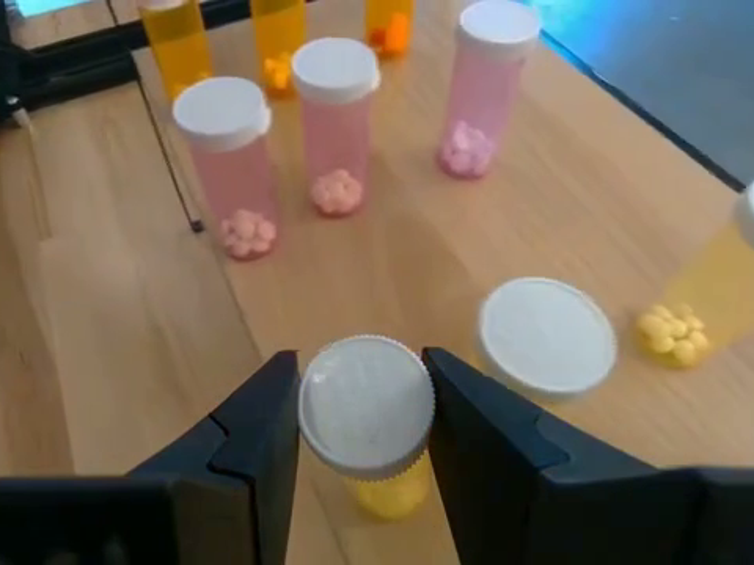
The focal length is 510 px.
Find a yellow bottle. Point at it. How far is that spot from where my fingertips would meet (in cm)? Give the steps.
Where the fingertips would meet: pixel (366, 369), depth ~ 10.9 cm
Yellow bottle: pixel (189, 52), depth ~ 21.2 cm
Forward = object depth - fingertip depth = 21.2 - 10.9 = 10.3 cm
Right of the fingertips ~ -6.4 cm
Down from the fingertips ~ -11.5 cm
Distance = sqrt(forward**2 + right**2 + down**2) = sqrt(10.3**2 + (-6.4)**2 + (-11.5)**2) = 16.7 cm
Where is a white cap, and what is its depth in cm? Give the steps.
Pixel: (366, 397)
Edges: (366, 336), (366, 479)
Size in the image = 479 - 336 = 143 px
Actual size ~ 2.6 cm
Depth = focal length * actual size / size in the image = 510 * 2.6 / 143 = 9.3 cm
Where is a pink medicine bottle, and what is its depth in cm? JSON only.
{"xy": [335, 69], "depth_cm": 15.3}
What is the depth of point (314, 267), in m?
0.188
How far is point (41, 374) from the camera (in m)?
0.331
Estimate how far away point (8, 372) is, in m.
0.332
